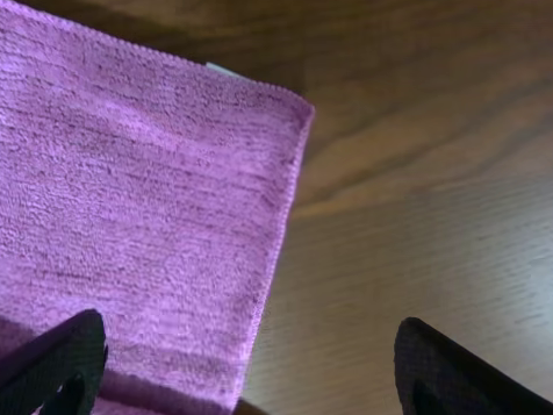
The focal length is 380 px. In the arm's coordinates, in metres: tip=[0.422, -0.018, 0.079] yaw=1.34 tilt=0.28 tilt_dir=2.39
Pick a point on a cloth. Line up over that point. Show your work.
Cloth: at (91, 162)
Going straight down, the gripper lands at: (223, 246)
Offset right in the image ≈ -0.057 m
Offset up in the image ≈ 0.040 m
Image right, in the arm's axes = (cos(yaw), sin(yaw)) = (cos(1.34), sin(1.34)) = (0.229, 0.973)
Image up, in the arm's axes = (-sin(yaw), cos(yaw)) = (-0.973, 0.229)
Move = offset right · image right + offset up · image up = -0.057 · (0.229, 0.973) + 0.040 · (-0.973, 0.229) = (-0.052, -0.046) m
New position = tip + move = (0.422, -0.018) + (-0.052, -0.046) = (0.370, -0.064) m
Distance to move = √((-0.052)² + (-0.046)²) = 0.069 m
Lined up before the move (within 0.02 m)? 0.069 ≥ 0.02, so no
